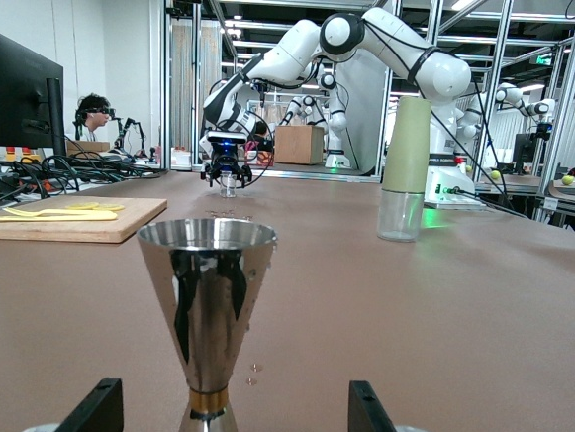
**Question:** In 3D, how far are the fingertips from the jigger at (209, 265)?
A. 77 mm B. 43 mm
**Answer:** A

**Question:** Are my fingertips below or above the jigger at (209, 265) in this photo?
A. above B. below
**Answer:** B

